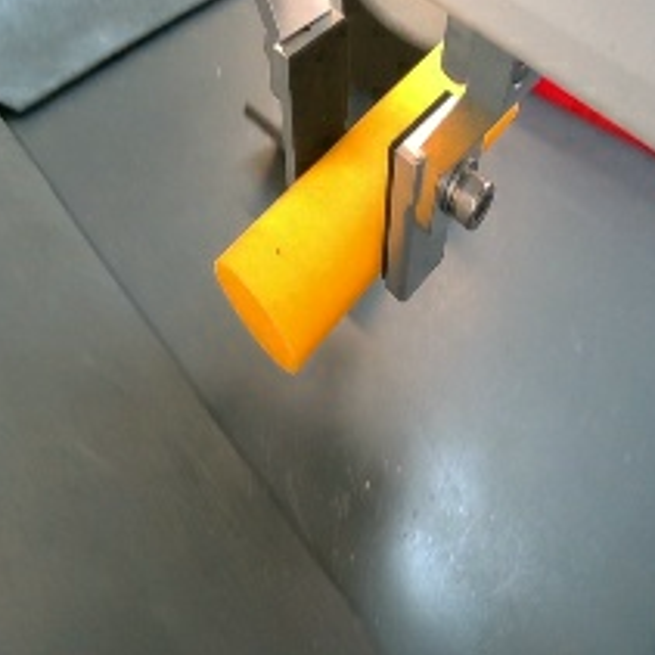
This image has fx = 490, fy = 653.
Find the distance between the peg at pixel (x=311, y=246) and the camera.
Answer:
13.3 centimetres
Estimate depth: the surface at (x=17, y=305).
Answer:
24.0 centimetres
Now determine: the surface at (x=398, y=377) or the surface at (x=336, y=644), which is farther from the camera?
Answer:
the surface at (x=398, y=377)
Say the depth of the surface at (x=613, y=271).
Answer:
29.9 centimetres
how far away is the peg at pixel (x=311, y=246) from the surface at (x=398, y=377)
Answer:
15.4 centimetres
